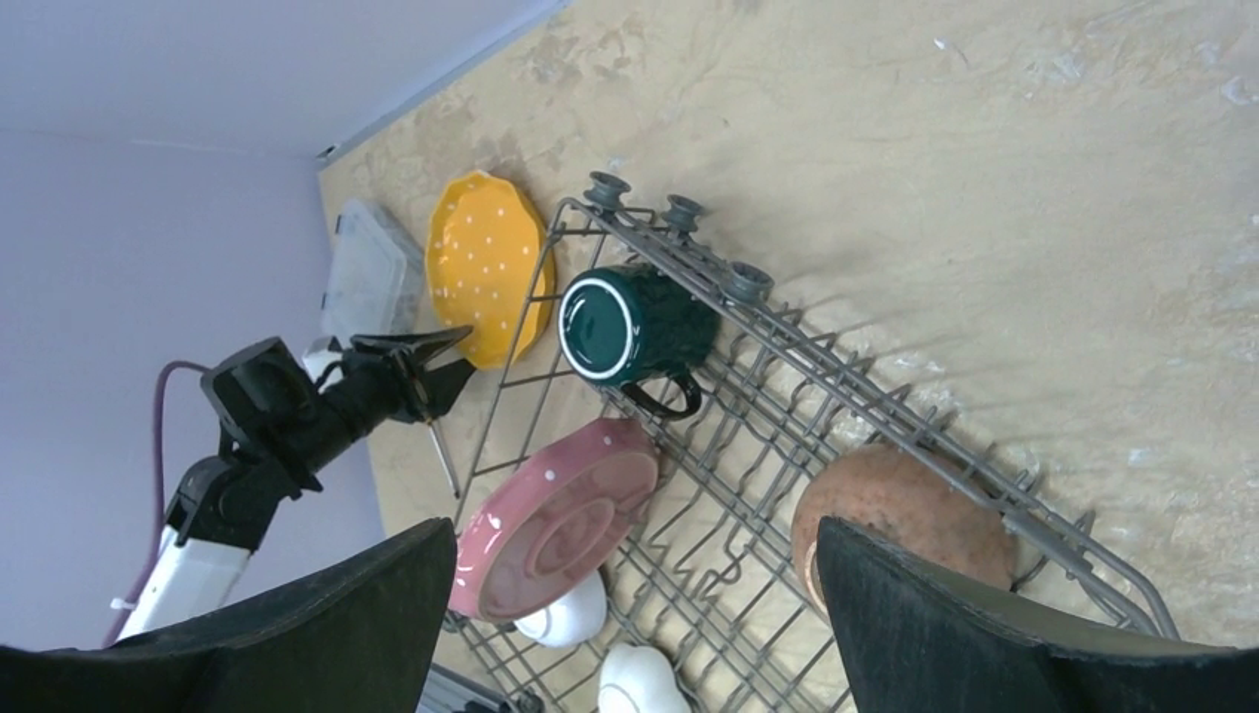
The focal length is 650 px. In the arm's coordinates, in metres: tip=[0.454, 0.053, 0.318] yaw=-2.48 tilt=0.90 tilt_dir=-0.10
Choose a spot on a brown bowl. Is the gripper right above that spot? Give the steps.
Brown bowl: at (876, 489)
Going straight down, the gripper lands at: (985, 362)
Error right in the picture ≈ -0.037 m
Error up in the picture ≈ -0.070 m
Picture right, in the arm's axes = (cos(yaw), sin(yaw)) = (cos(-2.48), sin(-2.48)) = (-0.789, -0.614)
Picture up, in the arm's axes = (-sin(yaw), cos(yaw)) = (0.614, -0.789)
Move = error right × picture right + error up × picture up = -0.037 × (-0.789, -0.614) + (-0.070) × (0.614, -0.789) = (-0.014, 0.078) m
New position = tip + move = (0.454, 0.053) + (-0.014, 0.078) = (0.440, 0.131) m
Distance to move = √((-0.014)² + 0.078²) = 0.079 m
Lined up (within 0.02 m)? 0.079 ≥ 0.02, so no
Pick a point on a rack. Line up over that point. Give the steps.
Rack: at (705, 593)
Going straight down, the gripper lands at: (985, 362)
Error right in the picture ≈ -0.198 m
Error up in the picture ≈ -0.217 m
Picture right, in the arm's axes = (cos(yaw), sin(yaw)) = (cos(-2.48), sin(-2.48)) = (-0.789, -0.614)
Picture up, in the arm's axes = (-sin(yaw), cos(yaw)) = (0.614, -0.789)
Move = error right × picture right + error up × picture up = -0.198 × (-0.789, -0.614) + (-0.217) × (0.614, -0.789) = (0.023, 0.293) m
New position = tip + move = (0.454, 0.053) + (0.023, 0.293) = (0.477, 0.346) m
Distance to move = √(0.023² + 0.293²) = 0.294 m
Lined up already (within 0.02 m)? 0.294 ≥ 0.02, so no
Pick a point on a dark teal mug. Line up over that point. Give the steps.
Dark teal mug: at (640, 327)
Going straight down, the gripper lands at: (985, 362)
Error right in the picture ≈ -0.184 m
Error up in the picture ≈ 0.015 m
Picture right, in the arm's axes = (cos(yaw), sin(yaw)) = (cos(-2.48), sin(-2.48)) = (-0.789, -0.614)
Picture up, in the arm's axes = (-sin(yaw), cos(yaw)) = (0.614, -0.789)
Move = error right × picture right + error up × picture up = -0.184 × (-0.789, -0.614) + 0.015 × (0.614, -0.789) = (0.154, 0.101) m
New position = tip + move = (0.454, 0.053) + (0.154, 0.101) = (0.608, 0.154) m
Distance to move = √(0.154² + 0.101²) = 0.184 m
Lined up already (within 0.02 m)? 0.184 ≥ 0.02, so no
